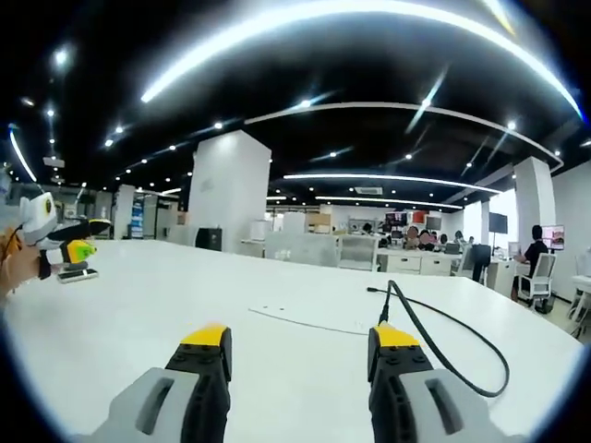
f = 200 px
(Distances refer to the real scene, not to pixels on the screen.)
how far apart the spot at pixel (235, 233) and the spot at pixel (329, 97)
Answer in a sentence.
That's roughly 8.4 feet.

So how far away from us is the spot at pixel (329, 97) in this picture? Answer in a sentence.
The spot at pixel (329, 97) sits about 7.8 feet away.

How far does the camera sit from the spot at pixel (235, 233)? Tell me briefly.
Roughly 9.7 feet.

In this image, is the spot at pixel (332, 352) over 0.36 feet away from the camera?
yes

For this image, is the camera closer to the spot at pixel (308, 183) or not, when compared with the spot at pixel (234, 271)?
no

